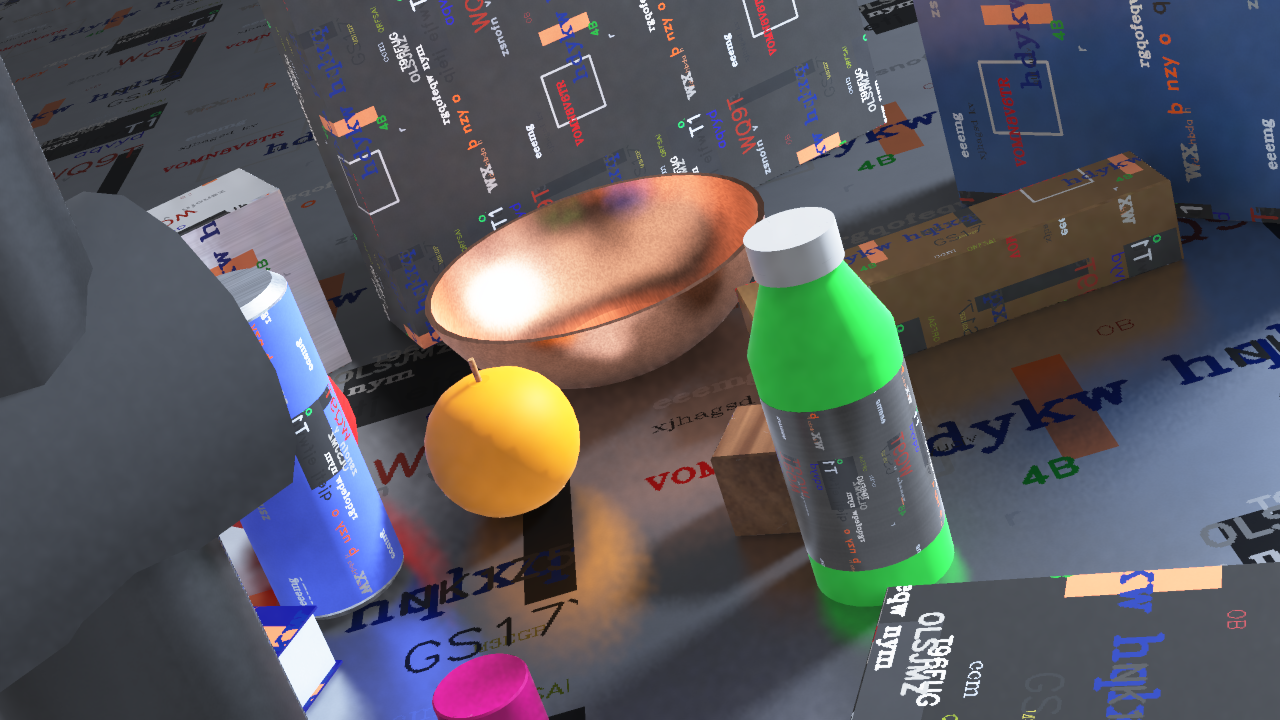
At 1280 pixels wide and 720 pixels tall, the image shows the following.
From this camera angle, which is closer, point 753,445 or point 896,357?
point 896,357

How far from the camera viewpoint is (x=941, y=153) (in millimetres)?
922

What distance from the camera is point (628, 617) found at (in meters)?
0.638

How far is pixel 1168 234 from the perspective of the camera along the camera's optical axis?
740 millimetres

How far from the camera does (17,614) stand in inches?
15.71

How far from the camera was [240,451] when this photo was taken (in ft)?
1.425

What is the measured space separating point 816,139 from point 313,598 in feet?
1.354

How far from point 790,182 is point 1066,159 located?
0.183m

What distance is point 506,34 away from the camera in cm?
86.8

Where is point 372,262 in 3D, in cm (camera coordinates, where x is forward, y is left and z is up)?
(91.3, 13.8, 5.0)

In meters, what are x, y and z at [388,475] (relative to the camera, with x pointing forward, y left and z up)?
(0.790, 0.112, -0.051)

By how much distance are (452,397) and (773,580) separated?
0.157m

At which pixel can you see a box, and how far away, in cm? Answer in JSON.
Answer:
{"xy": [1017, 252], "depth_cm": 73.2}

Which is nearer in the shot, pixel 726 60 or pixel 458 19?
pixel 458 19

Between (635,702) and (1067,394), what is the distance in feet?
0.699

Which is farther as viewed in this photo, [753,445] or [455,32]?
[455,32]

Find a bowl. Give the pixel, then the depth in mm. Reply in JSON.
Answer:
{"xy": [601, 279], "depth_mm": 879}

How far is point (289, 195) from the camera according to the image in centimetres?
118.8

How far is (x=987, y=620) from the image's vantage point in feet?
1.501
